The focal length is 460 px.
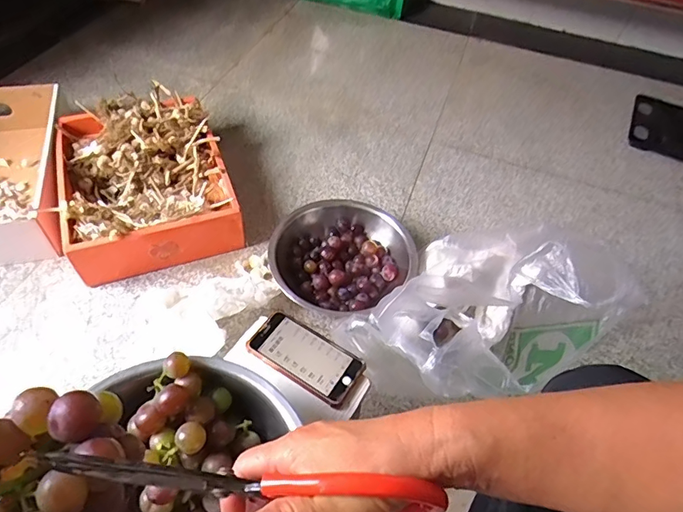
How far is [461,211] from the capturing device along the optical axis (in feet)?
3.429

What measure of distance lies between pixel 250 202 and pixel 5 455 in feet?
2.562

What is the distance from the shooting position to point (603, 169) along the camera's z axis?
1.147 metres

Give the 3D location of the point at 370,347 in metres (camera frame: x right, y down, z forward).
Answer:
(0.042, 0.134, 0.671)

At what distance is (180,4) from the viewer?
1664mm

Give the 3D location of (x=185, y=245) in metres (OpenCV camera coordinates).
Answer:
(-0.284, -0.020, 0.842)

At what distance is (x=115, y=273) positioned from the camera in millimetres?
831

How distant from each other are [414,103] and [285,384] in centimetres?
99.3

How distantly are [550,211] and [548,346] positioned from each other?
0.471 metres

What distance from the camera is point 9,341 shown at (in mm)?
760

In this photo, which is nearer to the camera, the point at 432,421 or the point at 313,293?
the point at 432,421

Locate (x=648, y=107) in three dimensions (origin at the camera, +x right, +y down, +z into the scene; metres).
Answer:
(0.886, -0.430, 1.330)

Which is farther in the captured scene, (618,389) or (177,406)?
(177,406)

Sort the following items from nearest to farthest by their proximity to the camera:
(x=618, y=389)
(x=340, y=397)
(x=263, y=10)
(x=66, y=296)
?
(x=618, y=389) → (x=340, y=397) → (x=66, y=296) → (x=263, y=10)

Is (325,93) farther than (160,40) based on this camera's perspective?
No

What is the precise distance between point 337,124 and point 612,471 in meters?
1.075

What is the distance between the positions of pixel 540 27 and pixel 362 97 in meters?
0.912

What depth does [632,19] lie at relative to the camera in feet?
4.452

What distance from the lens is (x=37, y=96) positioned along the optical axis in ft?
3.434

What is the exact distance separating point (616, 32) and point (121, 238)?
162.9cm

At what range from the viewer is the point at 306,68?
4.386ft

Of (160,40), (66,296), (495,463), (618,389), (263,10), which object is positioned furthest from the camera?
(263,10)

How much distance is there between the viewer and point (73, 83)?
1.225 m
